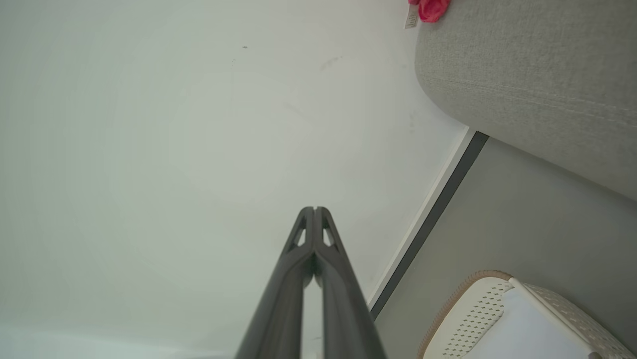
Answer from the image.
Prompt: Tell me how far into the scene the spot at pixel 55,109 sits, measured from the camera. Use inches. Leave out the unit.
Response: 18.6

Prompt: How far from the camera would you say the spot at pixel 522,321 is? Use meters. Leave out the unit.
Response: 0.387

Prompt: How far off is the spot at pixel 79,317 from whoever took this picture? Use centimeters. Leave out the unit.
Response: 76.0

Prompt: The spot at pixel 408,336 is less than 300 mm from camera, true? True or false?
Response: False.

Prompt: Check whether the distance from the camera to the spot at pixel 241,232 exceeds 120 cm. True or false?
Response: False.

